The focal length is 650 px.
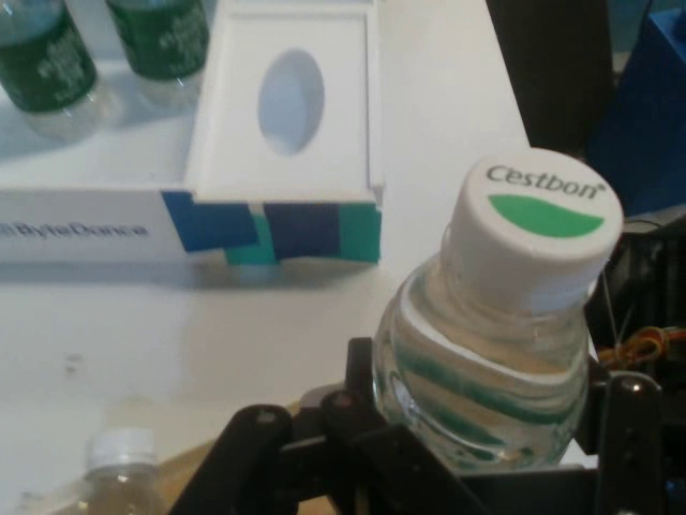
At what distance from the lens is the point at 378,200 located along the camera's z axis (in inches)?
14.06

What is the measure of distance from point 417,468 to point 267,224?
28.0cm

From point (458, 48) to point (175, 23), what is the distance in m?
0.226

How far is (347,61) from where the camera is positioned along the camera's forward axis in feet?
1.341

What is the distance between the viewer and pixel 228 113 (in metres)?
0.385

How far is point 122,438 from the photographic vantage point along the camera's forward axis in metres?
0.309

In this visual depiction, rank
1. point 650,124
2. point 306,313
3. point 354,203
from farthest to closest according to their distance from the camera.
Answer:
1. point 650,124
2. point 306,313
3. point 354,203

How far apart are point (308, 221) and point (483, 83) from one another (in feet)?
0.714

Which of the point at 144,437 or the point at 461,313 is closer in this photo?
the point at 461,313

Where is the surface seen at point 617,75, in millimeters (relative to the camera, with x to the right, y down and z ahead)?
(483, -319, 1153)

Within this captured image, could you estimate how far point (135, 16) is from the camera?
0.407m

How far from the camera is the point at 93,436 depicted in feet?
1.172

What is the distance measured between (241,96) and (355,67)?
0.241ft

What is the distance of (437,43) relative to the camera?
52.3 centimetres

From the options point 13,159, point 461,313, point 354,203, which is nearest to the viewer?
point 461,313

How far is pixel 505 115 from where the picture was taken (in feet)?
1.596

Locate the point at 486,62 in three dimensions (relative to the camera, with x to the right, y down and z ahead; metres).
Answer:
(0.112, -0.153, 0.515)

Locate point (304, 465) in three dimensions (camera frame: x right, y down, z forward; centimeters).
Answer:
(-0.8, 4.0, 12.6)

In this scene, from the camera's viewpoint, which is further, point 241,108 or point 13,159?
point 13,159

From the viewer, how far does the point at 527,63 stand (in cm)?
112.6

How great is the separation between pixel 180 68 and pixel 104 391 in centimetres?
22.0

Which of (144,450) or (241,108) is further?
(241,108)

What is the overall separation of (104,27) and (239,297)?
0.250 m
